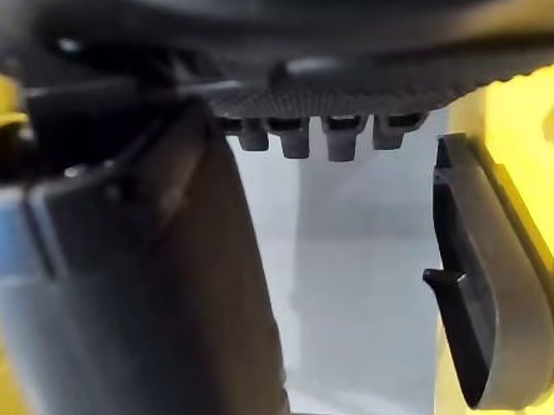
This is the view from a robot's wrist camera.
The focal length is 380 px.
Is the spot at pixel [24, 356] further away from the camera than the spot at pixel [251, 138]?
no

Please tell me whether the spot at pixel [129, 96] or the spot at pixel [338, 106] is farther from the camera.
the spot at pixel [338, 106]

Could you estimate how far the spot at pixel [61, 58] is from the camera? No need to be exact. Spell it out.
six centimetres

